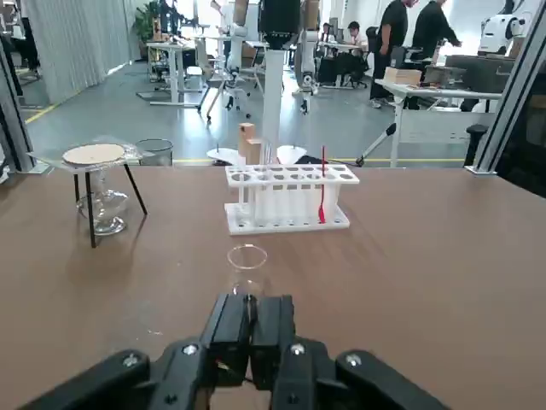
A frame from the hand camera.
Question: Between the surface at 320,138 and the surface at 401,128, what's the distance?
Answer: 1.23 m.

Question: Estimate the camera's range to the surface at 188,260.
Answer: 0.49 m.

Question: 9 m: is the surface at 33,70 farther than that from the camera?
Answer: No.

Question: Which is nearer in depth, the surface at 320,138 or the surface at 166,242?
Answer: The surface at 166,242.

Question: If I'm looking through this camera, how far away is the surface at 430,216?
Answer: 0.66 m.

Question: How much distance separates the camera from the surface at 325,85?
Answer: 6.82 m.

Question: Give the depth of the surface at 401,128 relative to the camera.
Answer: 2.51 m.

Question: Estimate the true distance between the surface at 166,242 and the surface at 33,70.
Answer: 6.56 m.

